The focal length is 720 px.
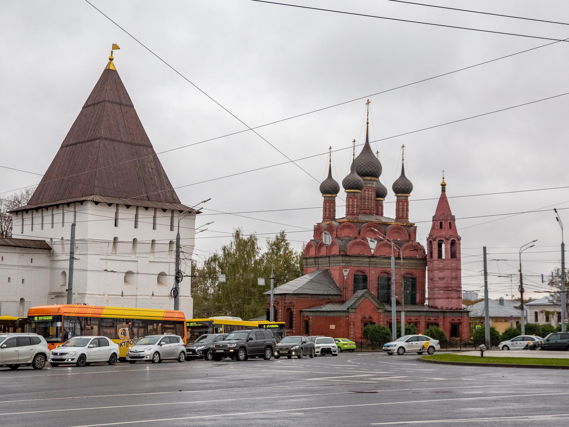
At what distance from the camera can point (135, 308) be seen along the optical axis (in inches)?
1376

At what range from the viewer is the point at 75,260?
48.5m

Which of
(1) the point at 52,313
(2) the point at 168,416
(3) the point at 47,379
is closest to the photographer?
(2) the point at 168,416

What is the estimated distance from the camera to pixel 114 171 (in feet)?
165

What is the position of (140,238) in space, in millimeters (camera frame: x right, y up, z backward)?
(-10093, -1775, -50205)

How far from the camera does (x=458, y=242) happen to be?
68442 millimetres

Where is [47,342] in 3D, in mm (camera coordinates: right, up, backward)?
(-10366, -5652, -31265)

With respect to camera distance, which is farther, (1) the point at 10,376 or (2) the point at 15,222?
(2) the point at 15,222

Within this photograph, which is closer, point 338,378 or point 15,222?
point 338,378

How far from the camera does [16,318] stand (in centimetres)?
3524

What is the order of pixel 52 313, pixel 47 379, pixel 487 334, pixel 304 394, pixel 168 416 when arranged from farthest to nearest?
pixel 487 334
pixel 52 313
pixel 47 379
pixel 304 394
pixel 168 416

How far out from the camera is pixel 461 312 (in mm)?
68694

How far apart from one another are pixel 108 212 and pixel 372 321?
1009 inches

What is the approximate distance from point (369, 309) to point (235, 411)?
51285 millimetres

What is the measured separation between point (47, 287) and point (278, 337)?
16178 mm

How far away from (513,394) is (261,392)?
526cm

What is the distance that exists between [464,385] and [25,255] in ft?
122

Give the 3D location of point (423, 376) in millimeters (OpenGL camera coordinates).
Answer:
(4030, -4731, -20828)

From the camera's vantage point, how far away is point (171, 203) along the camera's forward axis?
52.3m

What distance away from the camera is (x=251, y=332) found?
1227 inches

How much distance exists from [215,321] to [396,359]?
463 inches

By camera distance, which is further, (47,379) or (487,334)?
(487,334)

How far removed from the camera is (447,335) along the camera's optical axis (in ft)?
221
